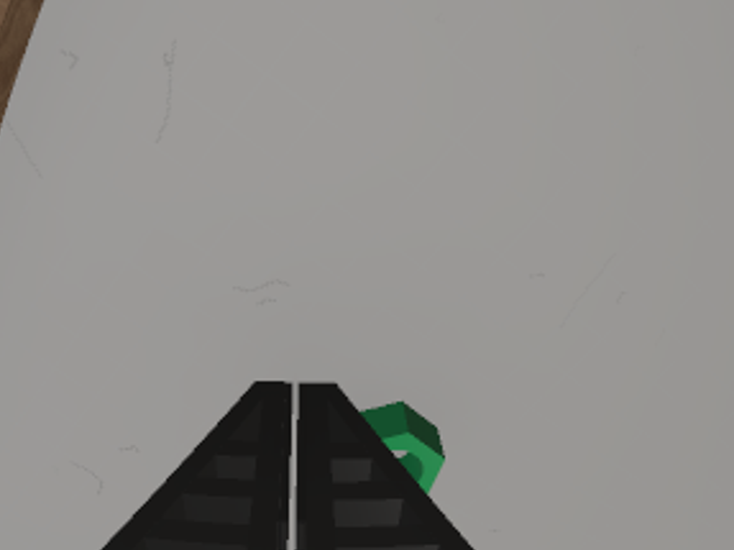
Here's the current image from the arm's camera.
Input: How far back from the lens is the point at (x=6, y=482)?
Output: About 110mm.
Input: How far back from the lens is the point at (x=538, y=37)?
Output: About 80mm.
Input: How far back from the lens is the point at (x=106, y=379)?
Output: About 99mm.
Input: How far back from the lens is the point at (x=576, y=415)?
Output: About 111mm.
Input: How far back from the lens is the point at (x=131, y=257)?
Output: About 89mm.
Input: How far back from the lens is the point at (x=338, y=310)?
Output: About 96mm.
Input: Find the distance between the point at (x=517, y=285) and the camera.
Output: About 97mm.
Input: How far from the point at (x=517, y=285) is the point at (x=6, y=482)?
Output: About 105mm.
